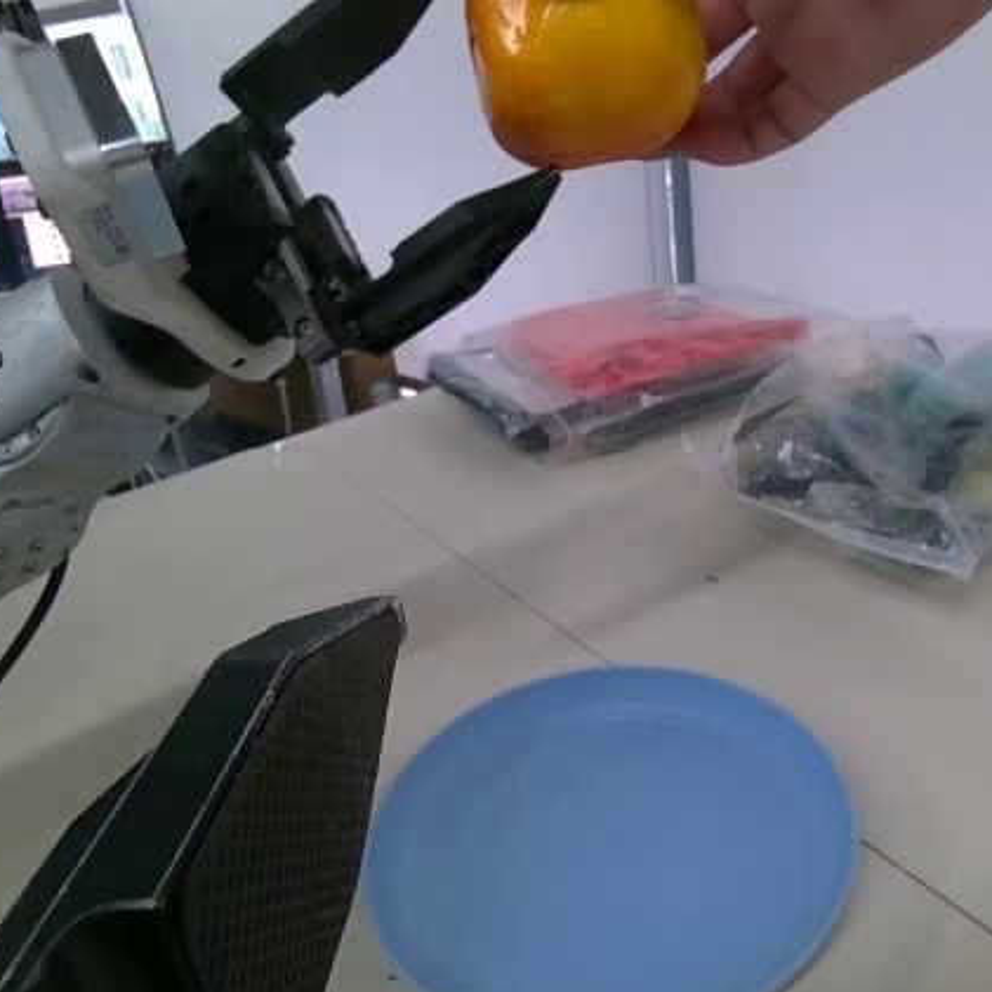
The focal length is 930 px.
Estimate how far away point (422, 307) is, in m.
0.270
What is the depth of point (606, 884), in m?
0.357
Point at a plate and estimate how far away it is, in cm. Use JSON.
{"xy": [613, 858], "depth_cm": 36.8}
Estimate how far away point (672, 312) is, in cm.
84.9
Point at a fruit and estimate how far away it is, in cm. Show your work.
Pixel: (587, 81)
Edges: (481, 84), (700, 84)
Apparent span = 700 - 481 = 219 px
Physical span ≈ 6.1 cm
Depth = focal length × physical span / apparent span = 930 × 6.1 / 219 = 25.9 cm
